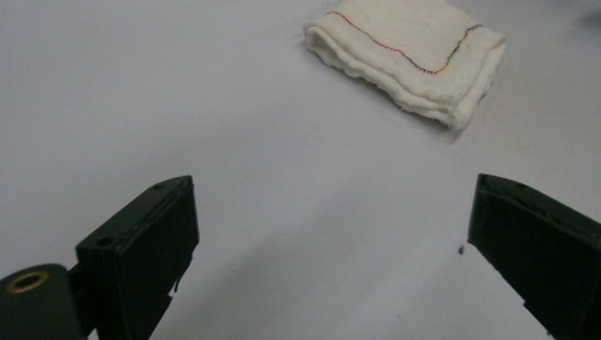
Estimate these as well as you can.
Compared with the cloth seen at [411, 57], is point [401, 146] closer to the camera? Yes.
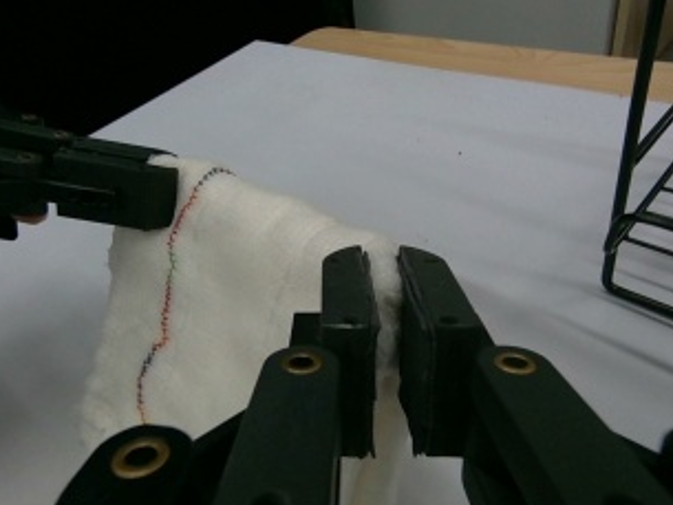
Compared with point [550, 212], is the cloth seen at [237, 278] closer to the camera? Yes.
